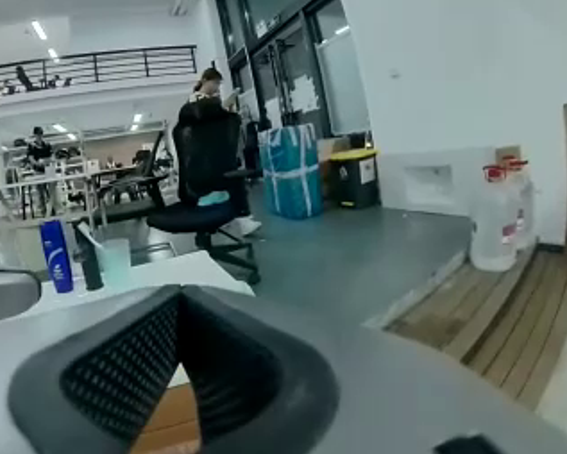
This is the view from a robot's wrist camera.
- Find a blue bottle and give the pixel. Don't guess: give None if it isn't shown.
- (x=56, y=258)
